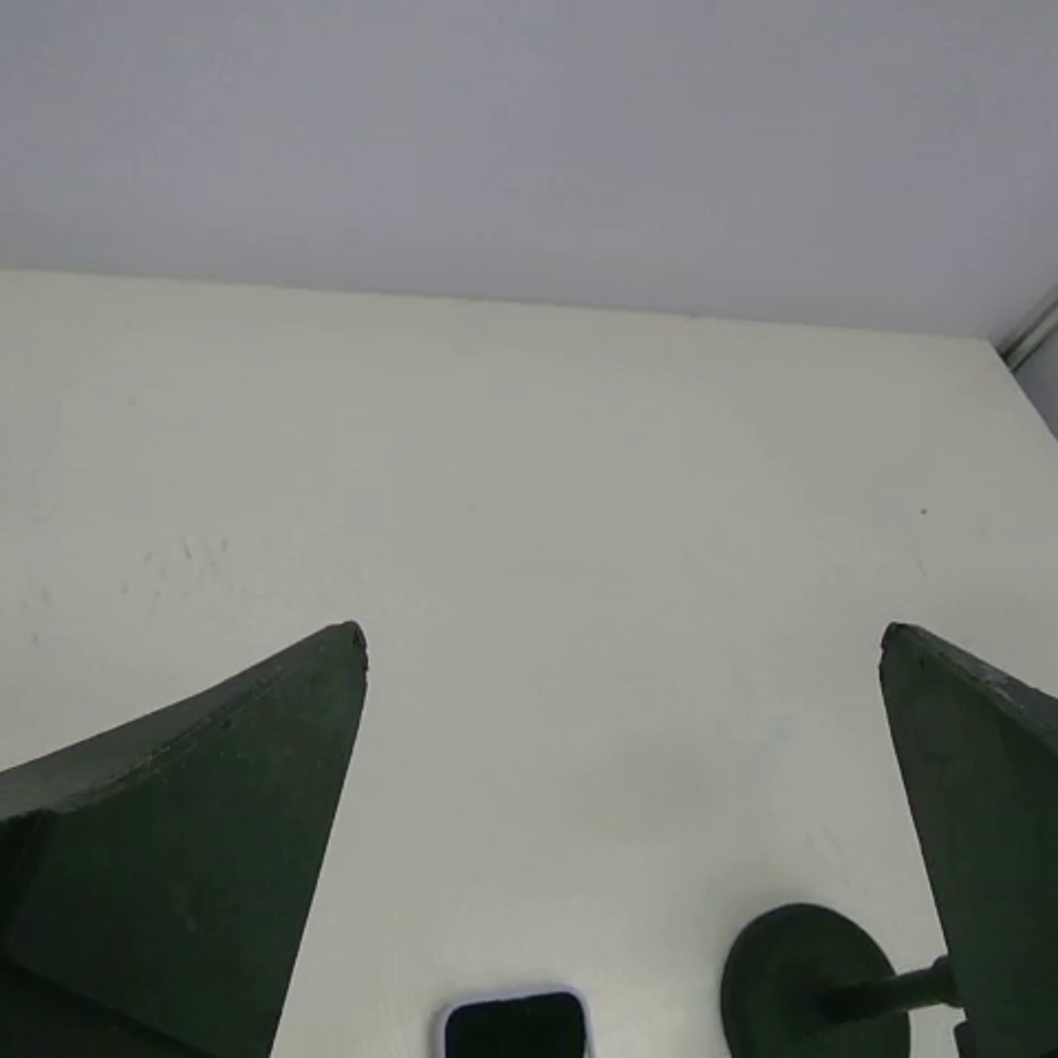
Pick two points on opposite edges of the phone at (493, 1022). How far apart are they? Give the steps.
Actual size ≈ 7.3 cm
Endpoints: (437, 1022), (587, 1022)
Size in the image = 587 − 437 = 150 px
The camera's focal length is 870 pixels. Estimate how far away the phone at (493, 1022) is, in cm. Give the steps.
Distance = focal length × actual size / size in the image = 870 × 7.3 / 150 = 42.3 cm
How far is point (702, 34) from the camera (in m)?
0.565
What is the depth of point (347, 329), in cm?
63.0
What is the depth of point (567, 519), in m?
0.609
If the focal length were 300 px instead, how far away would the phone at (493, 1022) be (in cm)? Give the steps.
Distance = focal length × actual size / size in the image = 300 × 7.3 / 150 = 14.6 cm
